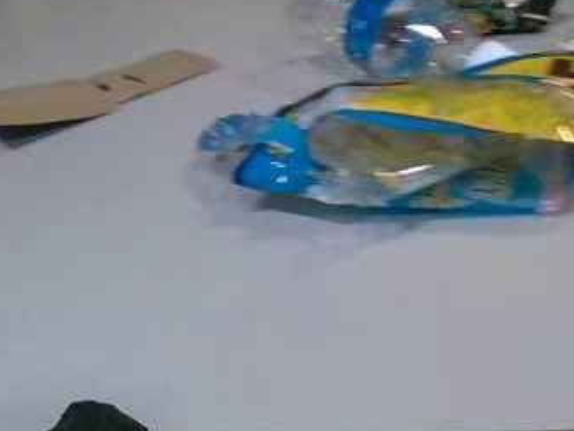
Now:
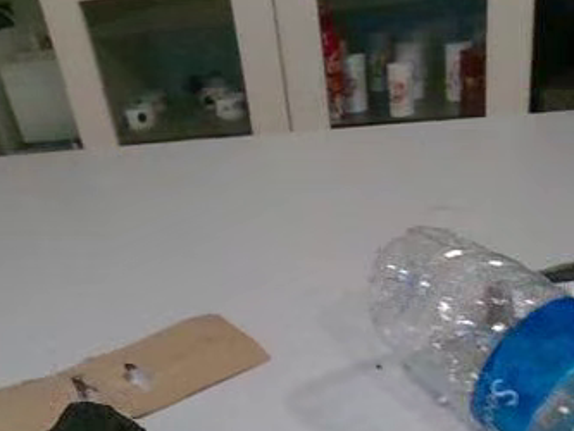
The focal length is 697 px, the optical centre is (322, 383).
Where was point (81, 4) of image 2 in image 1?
out of view
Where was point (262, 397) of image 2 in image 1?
[219, 81]
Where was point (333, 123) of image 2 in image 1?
out of view
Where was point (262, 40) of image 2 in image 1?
out of view
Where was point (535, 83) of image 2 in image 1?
out of view
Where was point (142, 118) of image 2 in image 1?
out of view
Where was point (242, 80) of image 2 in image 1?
out of view
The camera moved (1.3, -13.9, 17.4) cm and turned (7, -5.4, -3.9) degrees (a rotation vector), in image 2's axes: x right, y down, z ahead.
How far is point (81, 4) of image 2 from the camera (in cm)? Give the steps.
In image 1: out of view, so can't triangulate
Depth by eye ~ 97.9 cm
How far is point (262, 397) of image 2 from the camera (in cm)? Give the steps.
In image 1: (219, 81)
Lens distortion: small
Without the rotation = (219, 81) rotated by (-7, 5.4, 3.9) degrees = (305, 176)
Disparity in y = 176 - 397 = -221 px
Pixels from centre = 176 - 383 = -207 px
Depth = (focal length * move down - pixels from centre * move ahead) / disparity = (697 * (-13.9) - (-207) * 17.4) / (-221) = (-9688.3 - (-3601.8)) / (-221) = -6086.5 / (-221) = 27.5 cm
